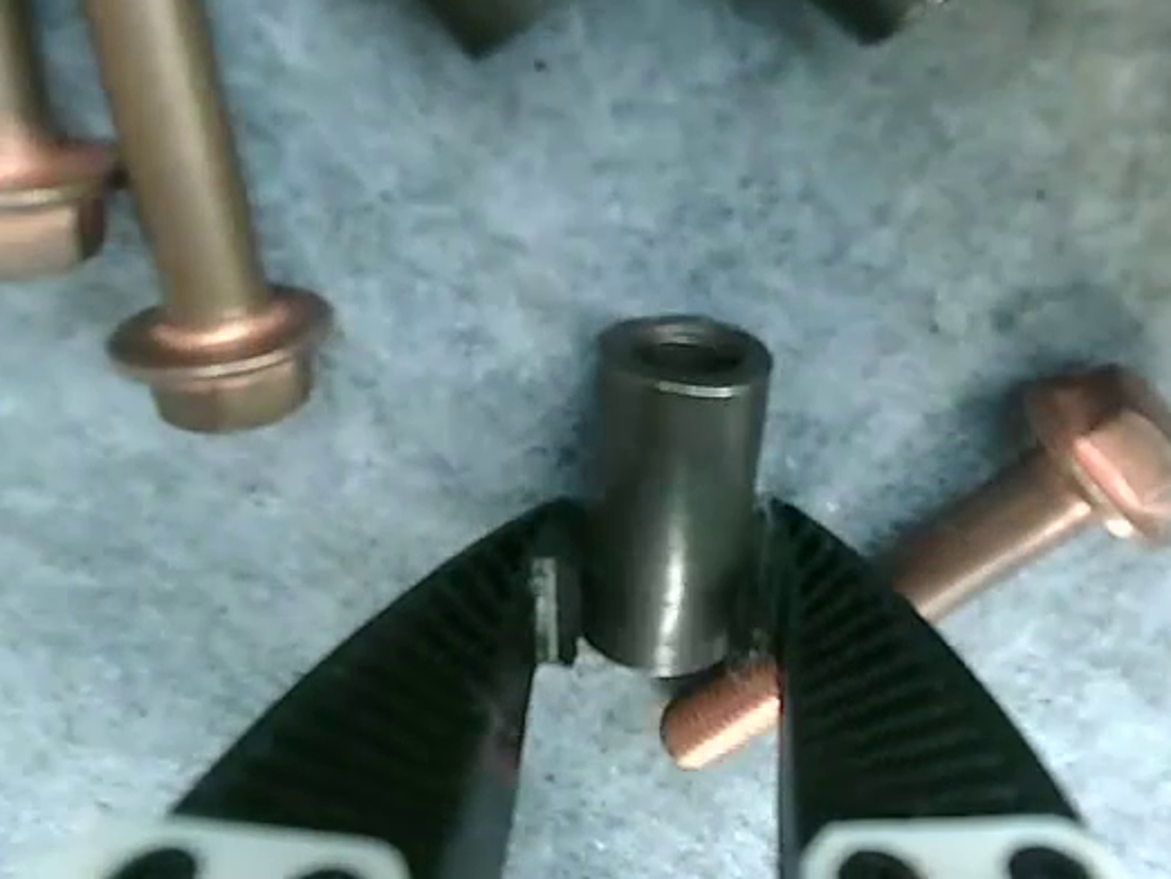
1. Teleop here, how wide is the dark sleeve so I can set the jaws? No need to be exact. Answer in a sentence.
A gripper closing on the dark sleeve needs an opening of about 18 mm.
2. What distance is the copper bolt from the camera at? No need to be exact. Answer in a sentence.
From the viewpoint of this photo, the copper bolt is 103 mm away.
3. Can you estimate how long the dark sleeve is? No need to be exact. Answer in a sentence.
Measured end to end, the dark sleeve is approximately 40 mm.
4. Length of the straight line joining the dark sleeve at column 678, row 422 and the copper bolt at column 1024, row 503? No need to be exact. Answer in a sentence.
Between the dark sleeve and the copper bolt, the distance is 37 mm.
